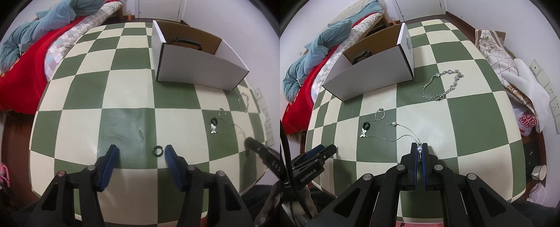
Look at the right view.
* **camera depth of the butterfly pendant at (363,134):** 159 millimeters
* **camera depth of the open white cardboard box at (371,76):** 158 millimeters
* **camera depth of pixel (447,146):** 125 millimeters
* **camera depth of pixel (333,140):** 173 millimeters
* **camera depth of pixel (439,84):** 161 millimeters
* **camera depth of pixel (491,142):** 112 millimeters
